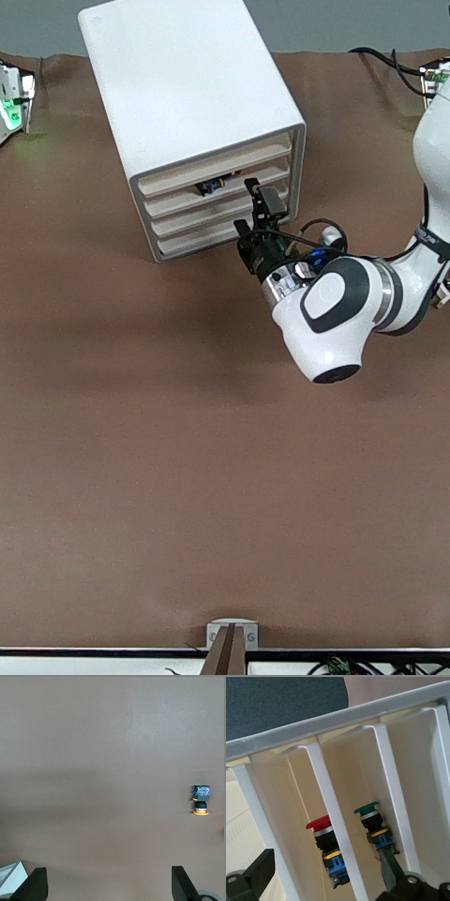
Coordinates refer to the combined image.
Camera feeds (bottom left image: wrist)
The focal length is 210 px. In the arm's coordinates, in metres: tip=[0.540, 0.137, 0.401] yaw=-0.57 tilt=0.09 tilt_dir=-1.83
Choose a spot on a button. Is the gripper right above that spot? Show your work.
Button: pixel (200, 800)
Spot straight below the gripper: (113, 784)
Offset right in the image ≈ 0.225 m
Offset up in the image ≈ -0.042 m
Image right, in the arm's axes = (cos(yaw), sin(yaw)) = (cos(-0.57), sin(-0.57)) = (0.842, -0.540)
Image up, in the arm's axes = (-sin(yaw), cos(yaw)) = (0.540, 0.842)
Move = offset right · image right + offset up · image up = 0.225 · (0.842, -0.540) + (-0.042) · (0.540, 0.842) = (0.167, -0.157) m
Goal = tip + move = (0.540, 0.137) + (0.167, -0.157) = (0.707, -0.020) m
Distance to move = √(0.167² + (-0.157)²) = 0.229 m
Lined up (within 0.02 m)? 0.229 ≥ 0.02, so no
